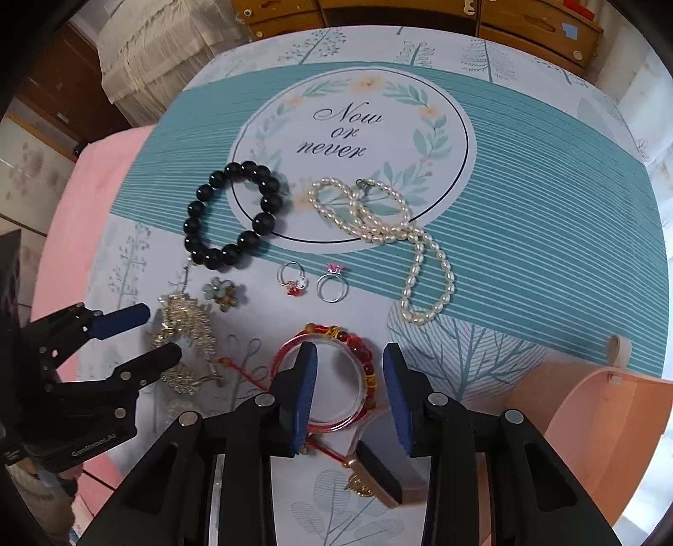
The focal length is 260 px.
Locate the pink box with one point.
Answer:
(606, 429)

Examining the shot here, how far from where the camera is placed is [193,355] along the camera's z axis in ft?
0.54

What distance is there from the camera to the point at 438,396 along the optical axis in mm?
75

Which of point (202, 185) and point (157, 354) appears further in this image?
point (202, 185)

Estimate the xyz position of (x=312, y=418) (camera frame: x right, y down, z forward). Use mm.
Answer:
(-21, 77, 139)

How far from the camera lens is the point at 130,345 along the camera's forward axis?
0.602 feet

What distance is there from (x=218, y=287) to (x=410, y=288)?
0.418ft

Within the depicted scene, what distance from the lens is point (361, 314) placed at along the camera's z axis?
14.5cm

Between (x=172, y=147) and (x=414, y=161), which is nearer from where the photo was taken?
(x=414, y=161)

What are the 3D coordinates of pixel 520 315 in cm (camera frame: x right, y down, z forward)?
(10.2, 1.6, 12.6)

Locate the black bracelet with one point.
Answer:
(236, 214)

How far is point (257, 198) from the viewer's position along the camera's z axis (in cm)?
17.7

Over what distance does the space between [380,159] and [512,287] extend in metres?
0.12

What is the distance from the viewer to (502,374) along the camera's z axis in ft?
0.40

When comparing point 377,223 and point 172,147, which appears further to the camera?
point 172,147

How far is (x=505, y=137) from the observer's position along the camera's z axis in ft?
0.48

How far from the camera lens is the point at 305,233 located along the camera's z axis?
16.2 centimetres

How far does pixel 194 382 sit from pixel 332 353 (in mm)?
112

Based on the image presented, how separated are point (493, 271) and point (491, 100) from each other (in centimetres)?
16.5
